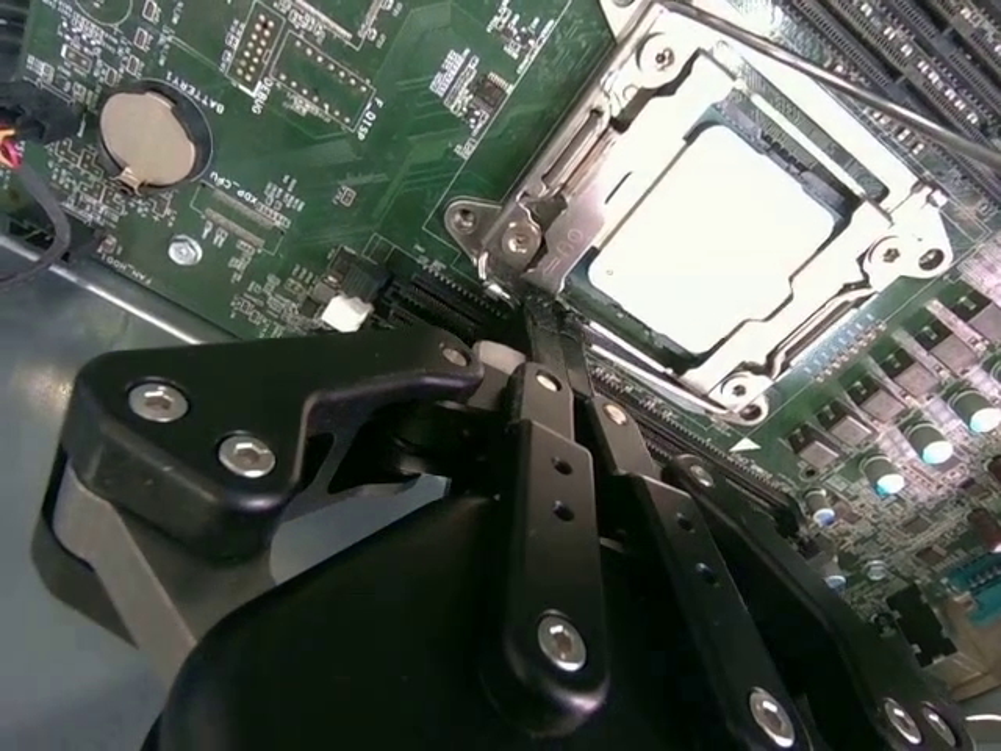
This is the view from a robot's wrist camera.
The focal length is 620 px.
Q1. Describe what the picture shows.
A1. A black robotic gripper reaches over a green motherboard towards a processor held in a metal socket frame, with a round coin battery at the upper left.

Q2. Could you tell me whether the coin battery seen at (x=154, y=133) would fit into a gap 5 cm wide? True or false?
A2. True.

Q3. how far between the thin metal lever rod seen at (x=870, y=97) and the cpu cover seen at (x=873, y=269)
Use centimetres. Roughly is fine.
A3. 4 cm.

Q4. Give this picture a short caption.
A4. Robot gripper at a CPU socket

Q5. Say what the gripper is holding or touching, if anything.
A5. Its fingertips are at the edge of the metal socket frame, but it's not clear whether they are gripping anything.

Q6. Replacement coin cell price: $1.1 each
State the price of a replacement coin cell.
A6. $1.1 each

